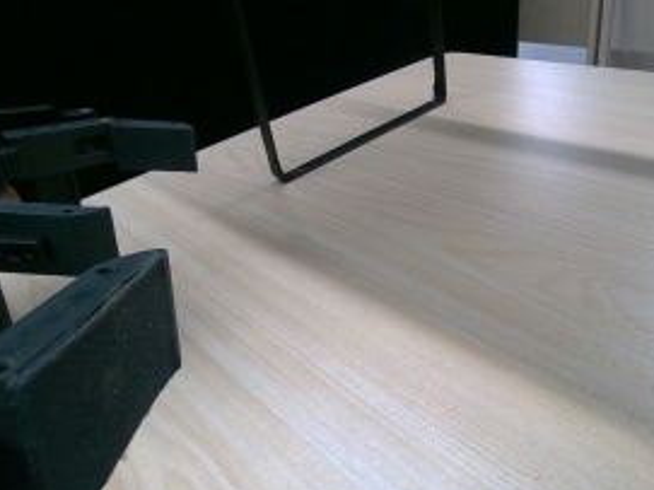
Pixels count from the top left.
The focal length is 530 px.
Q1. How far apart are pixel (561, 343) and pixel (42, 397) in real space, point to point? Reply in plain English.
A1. My estimate is 210 millimeters.

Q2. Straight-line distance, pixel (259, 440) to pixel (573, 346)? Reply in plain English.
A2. Somewhere around 137 millimeters.

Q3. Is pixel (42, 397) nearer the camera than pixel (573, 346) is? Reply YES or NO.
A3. YES.

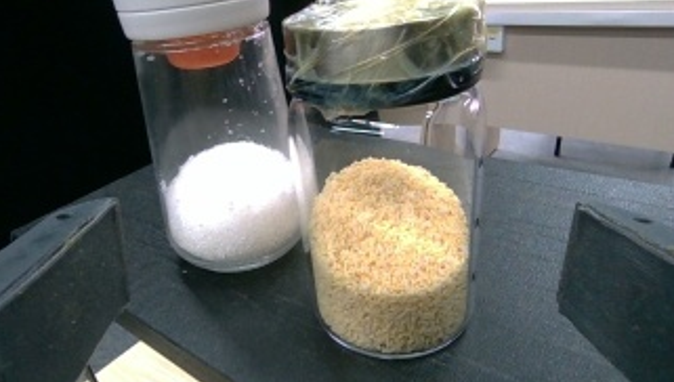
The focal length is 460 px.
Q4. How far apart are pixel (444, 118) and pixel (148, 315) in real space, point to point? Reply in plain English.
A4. My estimate is 138 millimeters.

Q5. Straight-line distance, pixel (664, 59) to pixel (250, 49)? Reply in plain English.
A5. Somewhere around 1486 millimeters.

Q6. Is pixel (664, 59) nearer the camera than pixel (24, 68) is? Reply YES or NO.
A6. NO.

